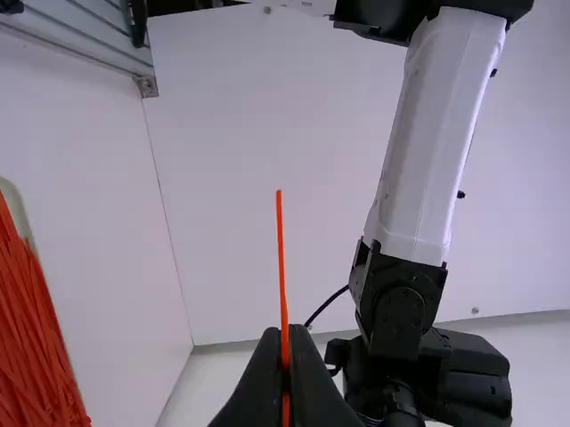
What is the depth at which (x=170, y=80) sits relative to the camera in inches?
29.45

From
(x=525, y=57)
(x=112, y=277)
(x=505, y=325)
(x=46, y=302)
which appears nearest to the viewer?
(x=46, y=302)

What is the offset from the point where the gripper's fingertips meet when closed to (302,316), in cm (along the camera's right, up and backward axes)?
(4.0, -21.3, -78.4)

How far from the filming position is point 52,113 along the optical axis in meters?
0.46

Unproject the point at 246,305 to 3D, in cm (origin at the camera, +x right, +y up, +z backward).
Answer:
(-9.9, -22.0, -87.3)

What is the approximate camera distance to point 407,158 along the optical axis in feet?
0.82

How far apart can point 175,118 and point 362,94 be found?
1.354ft

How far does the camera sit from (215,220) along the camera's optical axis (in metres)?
0.82

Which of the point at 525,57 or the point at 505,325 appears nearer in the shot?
the point at 525,57

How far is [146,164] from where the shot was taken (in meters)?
0.74

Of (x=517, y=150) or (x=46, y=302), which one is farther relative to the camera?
(x=517, y=150)

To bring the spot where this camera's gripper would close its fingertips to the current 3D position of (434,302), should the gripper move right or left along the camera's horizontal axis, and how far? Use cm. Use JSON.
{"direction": "right", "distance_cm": 10.7}

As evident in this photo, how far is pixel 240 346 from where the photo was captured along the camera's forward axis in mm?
898

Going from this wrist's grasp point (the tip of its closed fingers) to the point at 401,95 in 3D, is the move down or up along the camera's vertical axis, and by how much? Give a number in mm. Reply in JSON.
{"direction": "up", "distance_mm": 129}

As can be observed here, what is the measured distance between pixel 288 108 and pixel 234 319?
1.736ft

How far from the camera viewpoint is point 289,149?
780mm

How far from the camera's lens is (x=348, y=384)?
0.28 m

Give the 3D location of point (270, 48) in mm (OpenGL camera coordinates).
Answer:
(-33, 356, -732)

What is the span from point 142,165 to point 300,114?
35.2 cm

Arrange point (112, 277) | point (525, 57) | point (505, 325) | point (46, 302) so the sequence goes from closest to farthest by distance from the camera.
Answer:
point (46, 302) < point (112, 277) < point (525, 57) < point (505, 325)

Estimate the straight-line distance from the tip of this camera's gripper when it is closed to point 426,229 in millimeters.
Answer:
189

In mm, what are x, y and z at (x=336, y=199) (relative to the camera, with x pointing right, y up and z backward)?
(115, 41, -805)

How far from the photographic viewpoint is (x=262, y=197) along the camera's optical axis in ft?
2.64

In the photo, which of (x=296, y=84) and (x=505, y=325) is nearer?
(x=296, y=84)

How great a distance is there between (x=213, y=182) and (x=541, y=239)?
779 millimetres

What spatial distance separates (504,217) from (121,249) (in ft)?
2.69

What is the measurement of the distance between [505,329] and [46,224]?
37.86 inches
